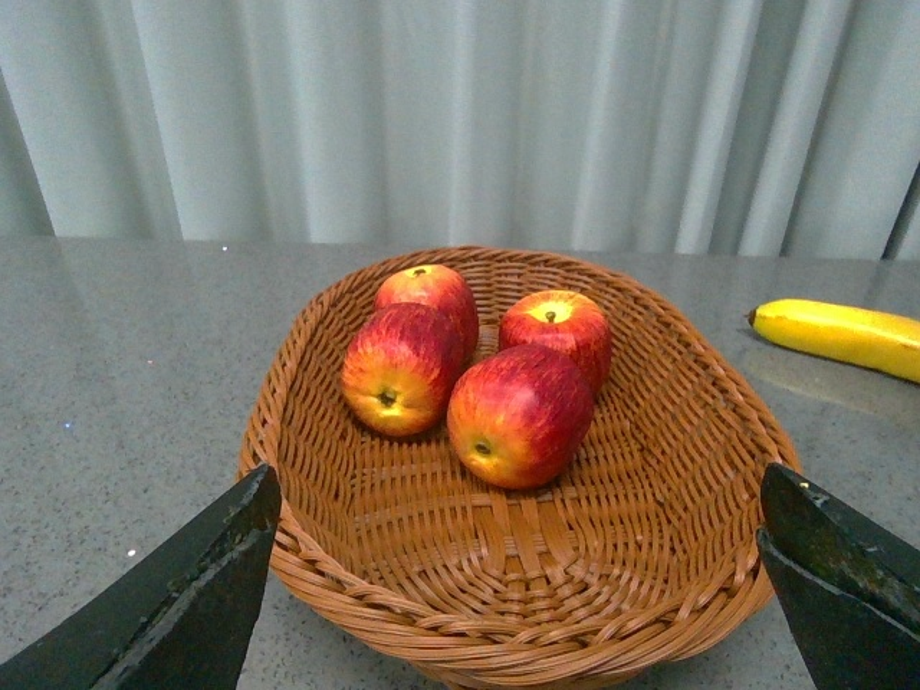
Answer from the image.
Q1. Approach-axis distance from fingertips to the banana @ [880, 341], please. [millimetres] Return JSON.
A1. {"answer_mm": 287}

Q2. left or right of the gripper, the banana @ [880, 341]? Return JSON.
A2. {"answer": "right"}

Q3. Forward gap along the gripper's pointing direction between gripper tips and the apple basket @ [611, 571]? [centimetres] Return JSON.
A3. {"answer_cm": 9}

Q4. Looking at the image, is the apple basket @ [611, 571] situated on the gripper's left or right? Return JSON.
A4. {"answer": "right"}

